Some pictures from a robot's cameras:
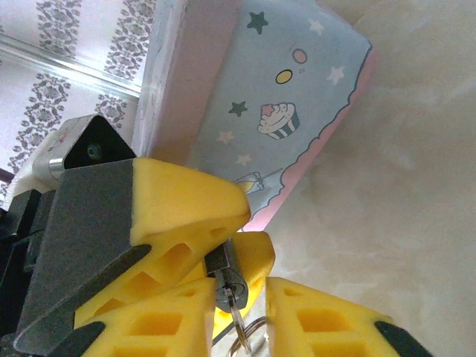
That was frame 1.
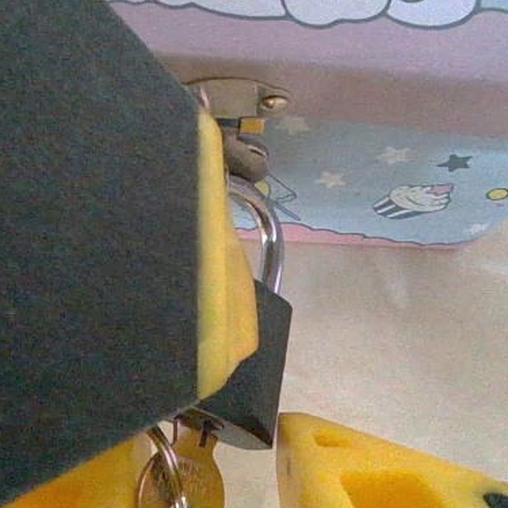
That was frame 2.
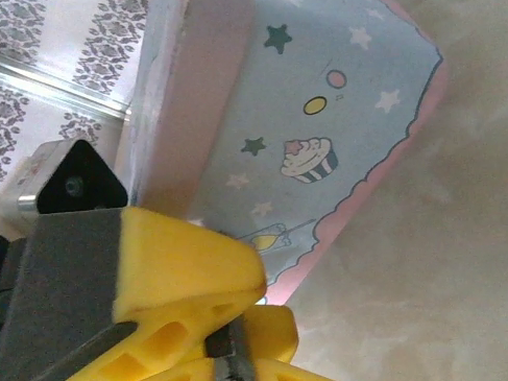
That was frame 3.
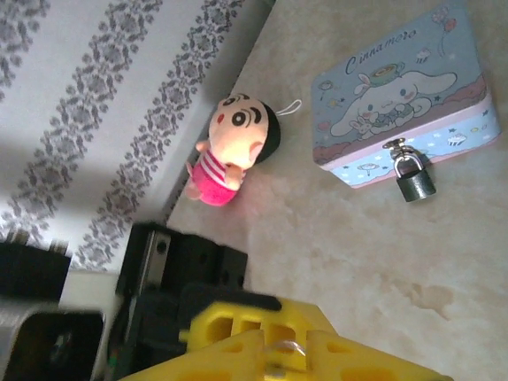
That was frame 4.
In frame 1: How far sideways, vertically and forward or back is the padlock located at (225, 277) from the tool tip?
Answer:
0.5 centimeters left; 0.3 centimeters up; 0.4 centimeters forward
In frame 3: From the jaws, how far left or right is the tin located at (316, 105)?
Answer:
2.1 centimeters right
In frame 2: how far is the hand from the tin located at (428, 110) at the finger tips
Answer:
~6.7 centimeters
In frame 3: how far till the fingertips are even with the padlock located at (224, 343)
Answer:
~1.0 centimeters
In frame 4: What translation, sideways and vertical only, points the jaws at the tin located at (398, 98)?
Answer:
11.2 centimeters right; 2.9 centimeters up
